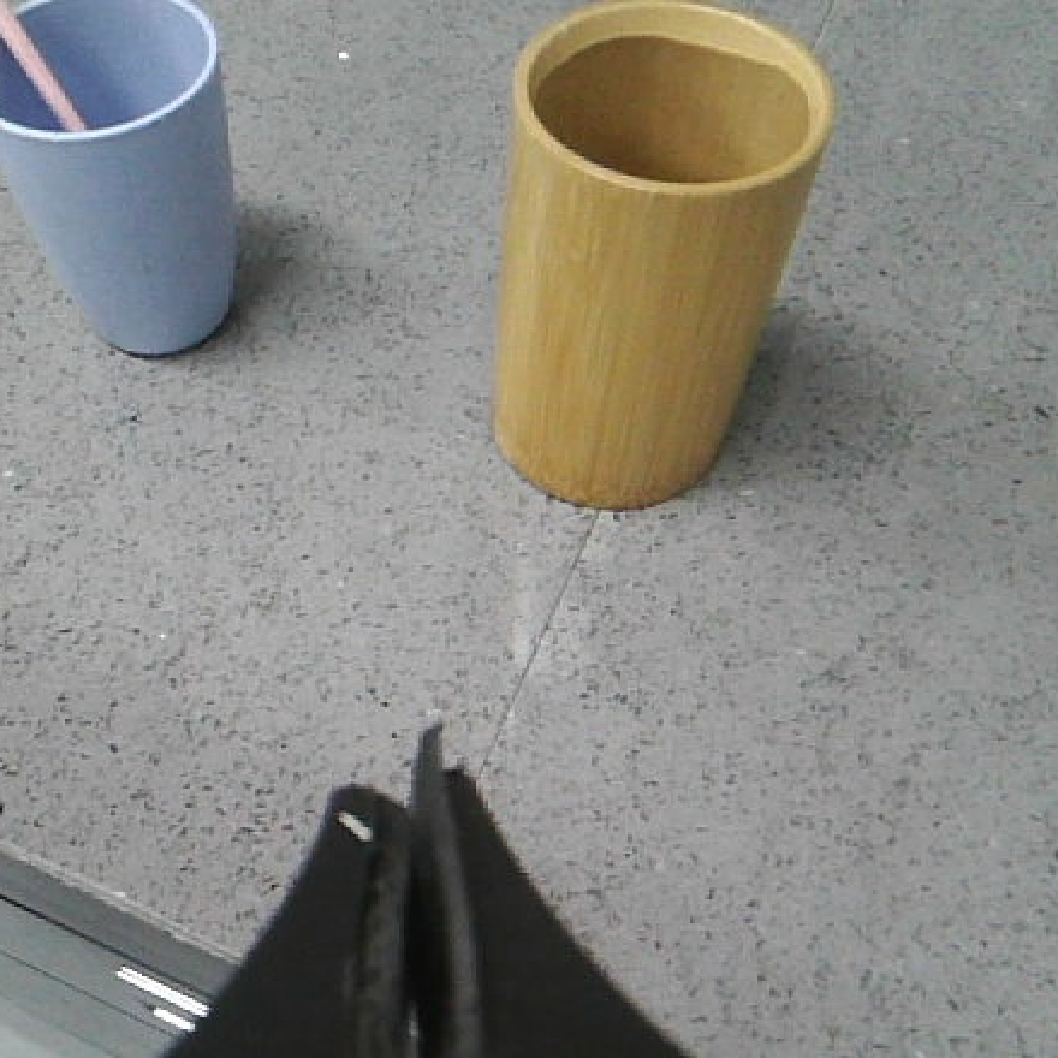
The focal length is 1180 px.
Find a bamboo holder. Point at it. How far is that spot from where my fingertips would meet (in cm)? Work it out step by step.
Where the fingertips would meet: pixel (414, 874), depth: about 11.7 cm
Bamboo holder: pixel (672, 121), depth: about 34.9 cm
Ahead = object depth - fingertip depth = 34.9 - 11.7 = 23.2 cm
Right of the fingertips: about 8.1 cm
Down from the fingertips: about -15.7 cm
Distance = sqrt(ahead^2 + right^2 + down^2) = sqrt(23.2^2 + 8.1^2 + (-15.7)^2) = 29.2 cm
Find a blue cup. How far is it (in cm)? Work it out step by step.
Location: (128, 205)
Edge pixels: (10, 187), (230, 163)
Size in the image = sqrt((230 - 10)^2 + (187 - 163)^2) = 221 px
Actual size: about 6.9 cm
Depth = focal length * actual size / size in the image = 1180 * 6.9 / 221 = 36.8 cm
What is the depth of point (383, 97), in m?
0.52
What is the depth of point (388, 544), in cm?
38.7
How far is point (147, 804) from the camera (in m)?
0.34
